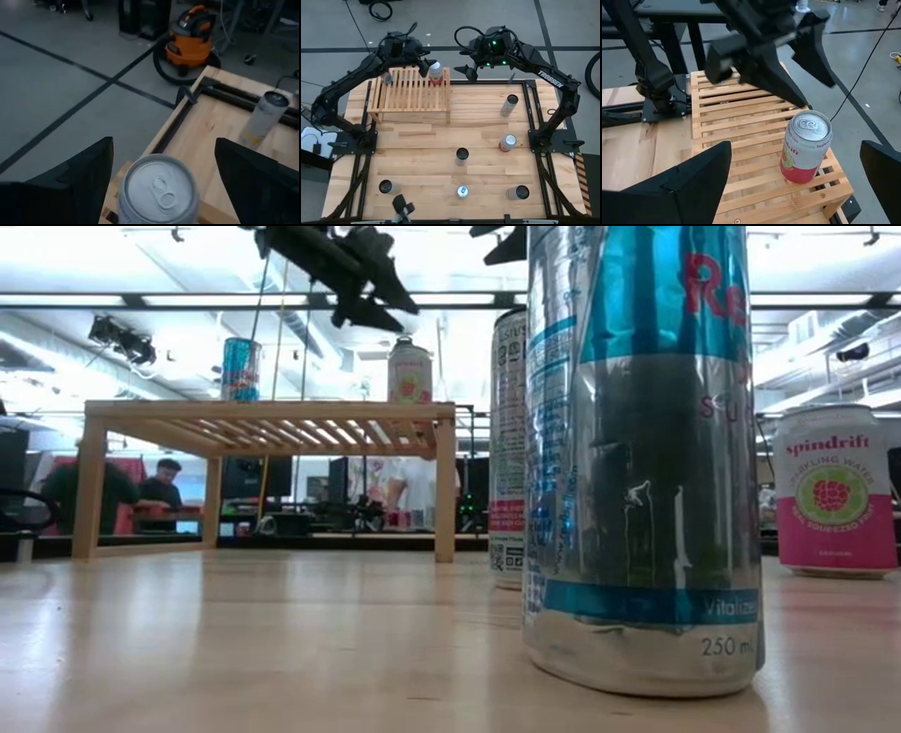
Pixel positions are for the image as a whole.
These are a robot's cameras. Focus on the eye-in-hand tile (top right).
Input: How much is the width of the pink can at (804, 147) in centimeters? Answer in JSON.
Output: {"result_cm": 6.3}
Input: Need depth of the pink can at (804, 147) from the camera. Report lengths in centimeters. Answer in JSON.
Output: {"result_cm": 26.6}
